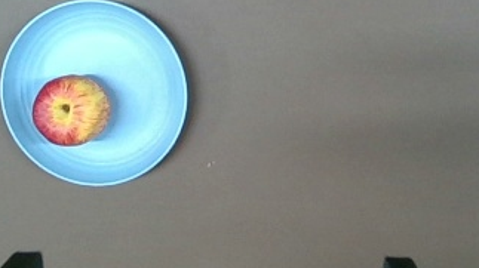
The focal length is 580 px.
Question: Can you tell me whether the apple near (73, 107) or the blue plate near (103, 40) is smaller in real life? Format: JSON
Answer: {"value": "apple"}

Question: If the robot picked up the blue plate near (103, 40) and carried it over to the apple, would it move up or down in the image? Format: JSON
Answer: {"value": "down"}

